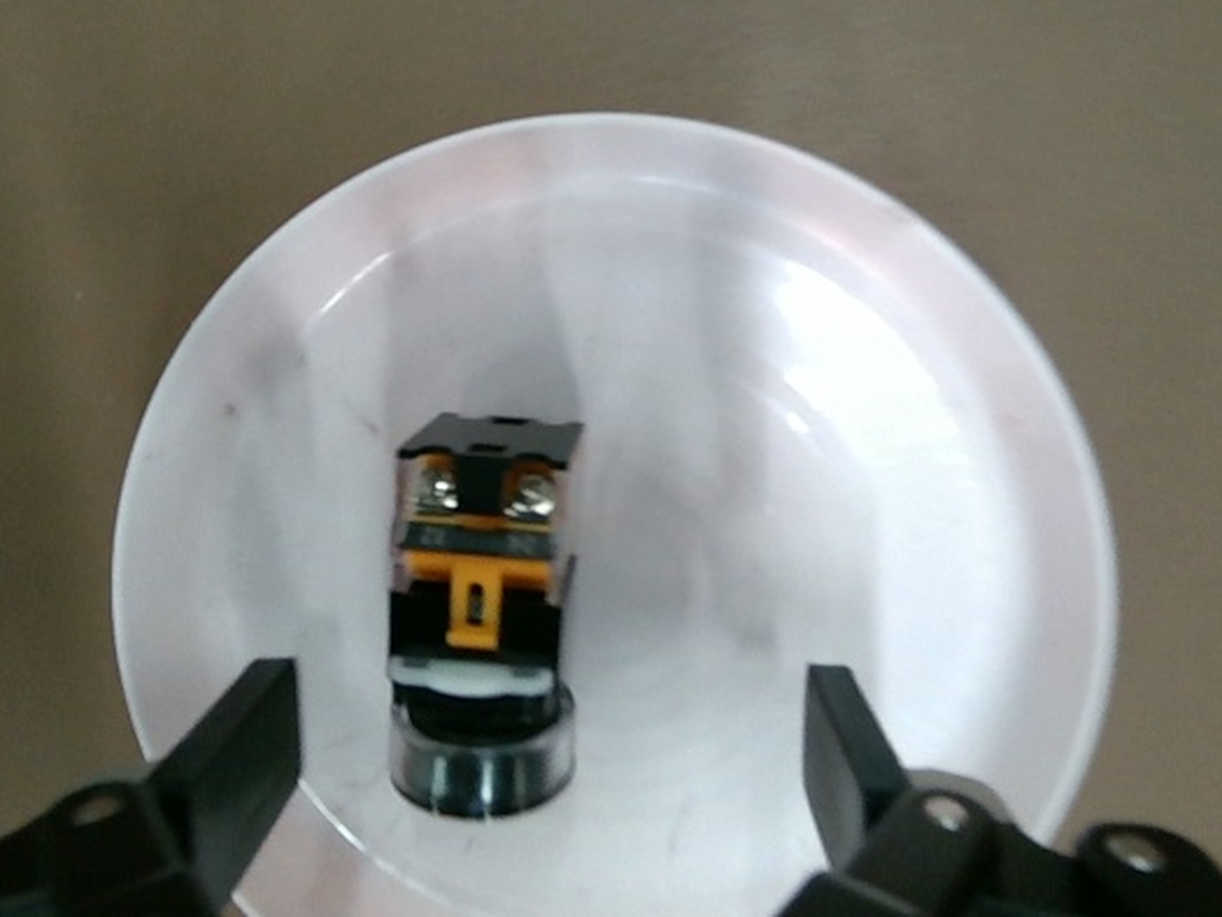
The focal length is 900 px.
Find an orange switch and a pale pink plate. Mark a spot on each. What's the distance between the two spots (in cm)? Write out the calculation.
Orange switch: at (482, 580), depth ≈ 14.8 cm
Pale pink plate: at (850, 382), depth ≈ 17.5 cm
Difference in the image plane ≈ 7.4 cm
Depth difference = 17.5 − 14.8 = 2.7 cm
Total distance = √(difference in the image plane² + depth difference²) = √(7.4² + 2.7²) = 7.9 cm
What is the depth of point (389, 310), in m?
0.17
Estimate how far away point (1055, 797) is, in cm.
17.3
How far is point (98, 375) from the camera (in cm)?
18.3
